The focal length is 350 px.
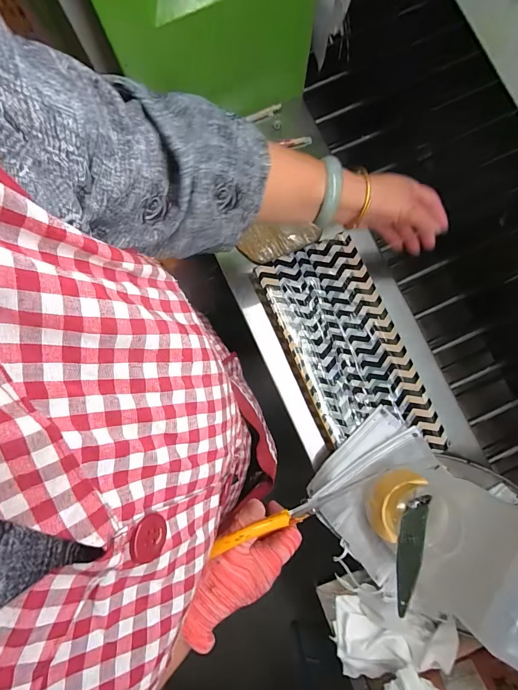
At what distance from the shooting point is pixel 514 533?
359 mm

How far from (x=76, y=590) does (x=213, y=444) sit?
99 millimetres

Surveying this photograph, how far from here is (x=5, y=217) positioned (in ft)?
0.447

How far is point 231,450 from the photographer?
0.839ft

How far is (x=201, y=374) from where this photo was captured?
219 mm

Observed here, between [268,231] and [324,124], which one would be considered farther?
[324,124]

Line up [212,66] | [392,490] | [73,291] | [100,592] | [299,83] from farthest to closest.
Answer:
[299,83] → [212,66] → [392,490] → [100,592] → [73,291]

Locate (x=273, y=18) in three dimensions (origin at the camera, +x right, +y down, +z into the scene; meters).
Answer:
(0.018, -0.398, 0.425)

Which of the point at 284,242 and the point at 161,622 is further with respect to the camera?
the point at 284,242

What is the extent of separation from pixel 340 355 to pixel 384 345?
6.6 centimetres

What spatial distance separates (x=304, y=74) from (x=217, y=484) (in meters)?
0.594

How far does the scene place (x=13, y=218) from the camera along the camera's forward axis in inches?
5.39

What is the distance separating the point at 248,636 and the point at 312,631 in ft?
0.764

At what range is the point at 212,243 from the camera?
361 millimetres

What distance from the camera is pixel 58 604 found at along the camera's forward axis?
0.535ft

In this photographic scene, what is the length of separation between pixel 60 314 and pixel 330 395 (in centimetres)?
40.4

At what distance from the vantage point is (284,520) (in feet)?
0.997

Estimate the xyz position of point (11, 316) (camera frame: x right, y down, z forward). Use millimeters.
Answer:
(-99, -11, 140)

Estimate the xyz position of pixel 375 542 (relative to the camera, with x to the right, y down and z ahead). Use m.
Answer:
(0.152, 0.259, 0.458)

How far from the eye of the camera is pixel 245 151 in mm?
313

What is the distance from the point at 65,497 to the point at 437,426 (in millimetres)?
481

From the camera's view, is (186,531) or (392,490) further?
(392,490)

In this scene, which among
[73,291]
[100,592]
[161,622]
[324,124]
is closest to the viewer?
[73,291]
